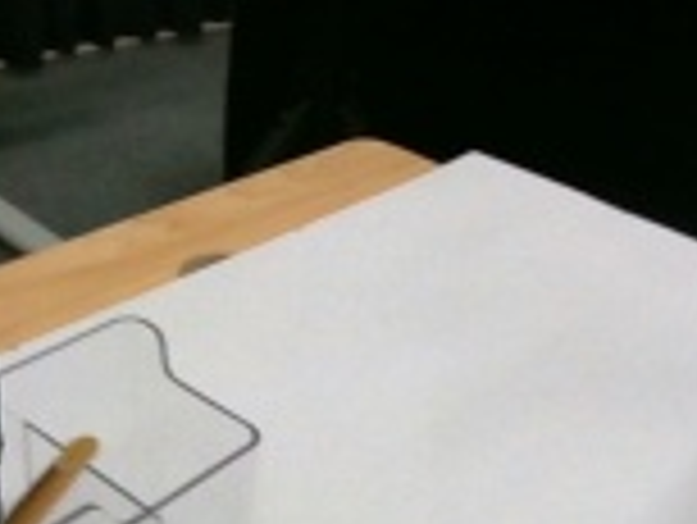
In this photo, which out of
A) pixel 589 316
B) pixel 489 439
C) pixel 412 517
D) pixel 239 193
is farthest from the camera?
pixel 239 193

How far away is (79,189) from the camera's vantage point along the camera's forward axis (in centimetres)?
199.5

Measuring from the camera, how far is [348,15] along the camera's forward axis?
1.61 m

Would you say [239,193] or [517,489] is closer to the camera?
[517,489]

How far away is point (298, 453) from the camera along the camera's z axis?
0.43 m

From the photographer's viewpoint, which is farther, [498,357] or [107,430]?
[498,357]

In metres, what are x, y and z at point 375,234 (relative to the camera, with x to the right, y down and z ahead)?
(0.017, -0.016, 0.616)

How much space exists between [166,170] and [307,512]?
177.7 cm

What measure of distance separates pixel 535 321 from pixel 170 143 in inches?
70.37

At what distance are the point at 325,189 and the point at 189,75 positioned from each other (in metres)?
2.02

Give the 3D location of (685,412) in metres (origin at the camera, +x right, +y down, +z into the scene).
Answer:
(0.169, 0.076, 0.485)

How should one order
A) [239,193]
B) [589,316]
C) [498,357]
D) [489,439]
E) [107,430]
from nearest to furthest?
[107,430] → [489,439] → [498,357] → [589,316] → [239,193]

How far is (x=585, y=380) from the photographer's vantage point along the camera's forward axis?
0.50 meters

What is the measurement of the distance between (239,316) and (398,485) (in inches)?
5.62

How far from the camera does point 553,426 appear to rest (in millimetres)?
465

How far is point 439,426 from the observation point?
17.91 inches

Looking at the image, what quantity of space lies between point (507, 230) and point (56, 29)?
2122mm

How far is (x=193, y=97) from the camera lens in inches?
97.92

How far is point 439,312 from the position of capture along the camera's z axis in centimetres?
54.2

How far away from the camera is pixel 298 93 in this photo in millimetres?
1675

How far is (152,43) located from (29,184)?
0.94 meters

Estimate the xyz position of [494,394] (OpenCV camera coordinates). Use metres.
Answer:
(0.072, 0.066, 0.482)
